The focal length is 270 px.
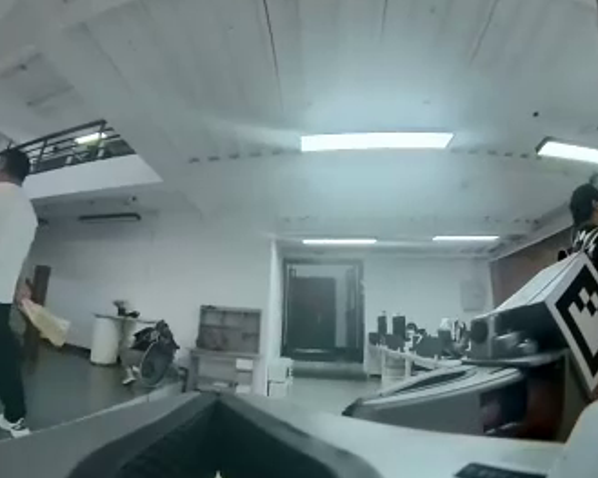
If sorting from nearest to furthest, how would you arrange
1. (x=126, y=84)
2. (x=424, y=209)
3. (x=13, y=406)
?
1. (x=13, y=406)
2. (x=126, y=84)
3. (x=424, y=209)

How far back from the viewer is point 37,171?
10.937ft

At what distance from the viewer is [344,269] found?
677.0 centimetres

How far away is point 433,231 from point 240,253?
3332 millimetres

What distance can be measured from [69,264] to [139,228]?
1.524 metres

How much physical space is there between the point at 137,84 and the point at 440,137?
242.0 cm

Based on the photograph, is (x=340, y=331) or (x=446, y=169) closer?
(x=446, y=169)

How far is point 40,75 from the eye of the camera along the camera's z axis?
152.05 inches

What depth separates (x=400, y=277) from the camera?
629.3cm

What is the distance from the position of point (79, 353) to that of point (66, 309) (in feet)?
2.694

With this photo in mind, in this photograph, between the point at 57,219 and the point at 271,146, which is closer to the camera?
the point at 271,146

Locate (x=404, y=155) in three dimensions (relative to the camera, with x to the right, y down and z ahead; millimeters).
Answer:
(1163, -895, 2986)

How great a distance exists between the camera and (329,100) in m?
2.217

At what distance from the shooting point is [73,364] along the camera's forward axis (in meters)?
2.623

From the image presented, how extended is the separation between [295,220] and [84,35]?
394.6cm

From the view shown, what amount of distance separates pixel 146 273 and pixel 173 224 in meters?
0.888

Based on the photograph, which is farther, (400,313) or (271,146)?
(400,313)

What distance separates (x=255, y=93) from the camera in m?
2.083

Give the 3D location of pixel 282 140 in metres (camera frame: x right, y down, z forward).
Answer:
(-0.138, -0.988, 2.710)

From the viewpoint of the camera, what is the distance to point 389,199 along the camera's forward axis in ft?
13.150

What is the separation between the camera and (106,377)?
2.498m

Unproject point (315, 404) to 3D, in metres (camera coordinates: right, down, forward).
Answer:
(0.322, 2.295, 3.560)

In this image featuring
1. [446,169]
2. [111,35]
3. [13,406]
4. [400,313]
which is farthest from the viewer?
[400,313]
